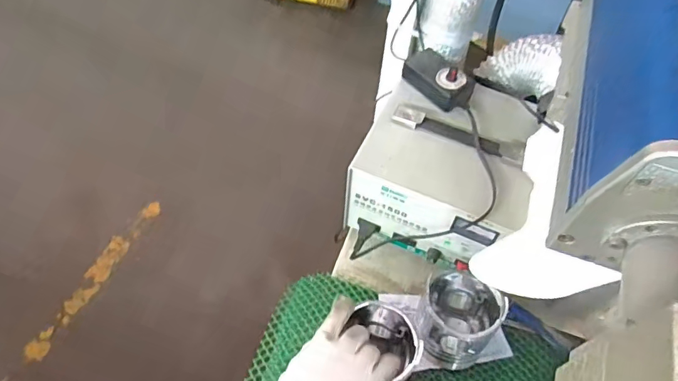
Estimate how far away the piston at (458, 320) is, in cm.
55.8
